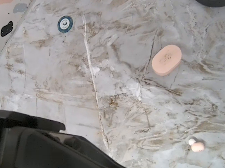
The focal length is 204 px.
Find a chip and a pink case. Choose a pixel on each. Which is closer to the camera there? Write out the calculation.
Chip: at (65, 24), depth ~ 49.7 cm
Pink case: at (166, 60), depth ~ 38.4 cm
Compare the depths: 38.4 < 49.7
Answer: pink case
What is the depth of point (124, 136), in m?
0.415
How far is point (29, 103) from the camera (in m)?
0.498
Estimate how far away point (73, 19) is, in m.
0.494
